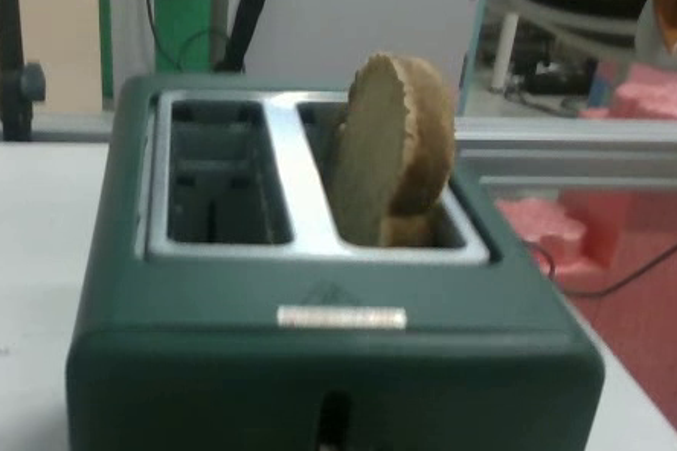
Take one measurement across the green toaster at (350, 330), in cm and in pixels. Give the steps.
True span ≈ 12.1 cm
Endpoints: (70, 348), (571, 316)
Apparent span = sqrt((571 - 70)^2 + (348 - 316)^2) = 502 px
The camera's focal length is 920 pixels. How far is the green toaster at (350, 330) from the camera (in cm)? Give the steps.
Distance from the camera = focal length * true span / apparent span = 920 * 12.1 / 502 = 22.2 cm
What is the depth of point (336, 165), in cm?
34.2
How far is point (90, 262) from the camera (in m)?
0.249
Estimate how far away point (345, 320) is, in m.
0.219
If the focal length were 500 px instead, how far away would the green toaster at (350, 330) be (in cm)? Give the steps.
Distance from the camera = focal length * true span / apparent span = 500 * 12.1 / 502 = 12.1 cm
